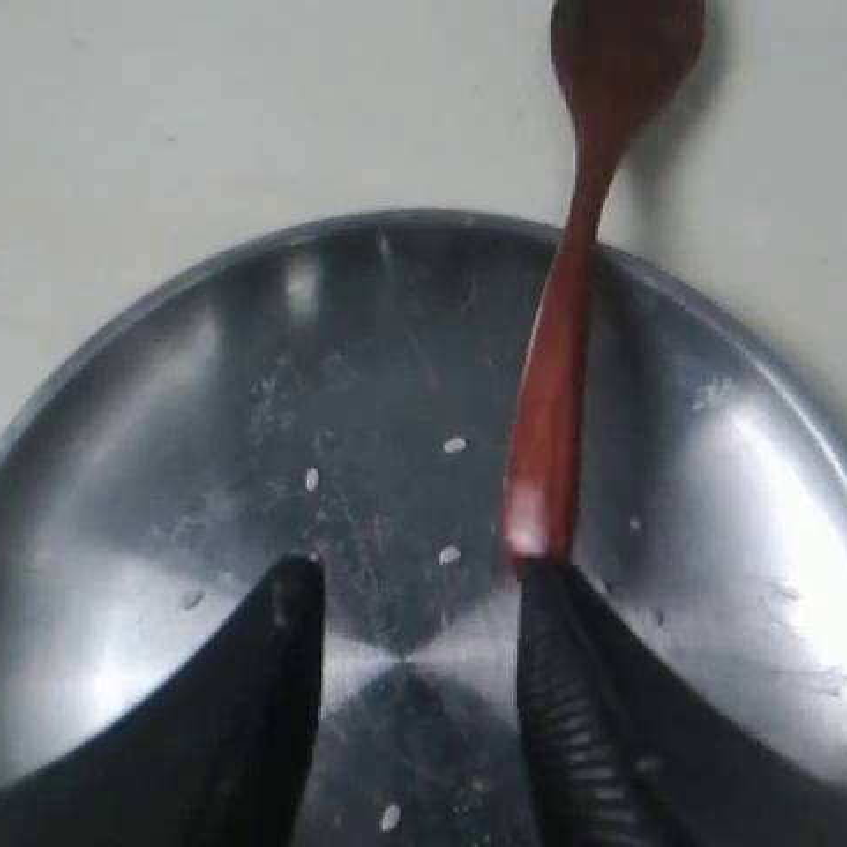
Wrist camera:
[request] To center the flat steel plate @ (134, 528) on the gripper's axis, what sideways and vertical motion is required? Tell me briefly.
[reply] Go 63 millimetres left and 23 millimetres down.
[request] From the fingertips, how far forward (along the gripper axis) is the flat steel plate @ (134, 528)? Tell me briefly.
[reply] 67 millimetres forward.
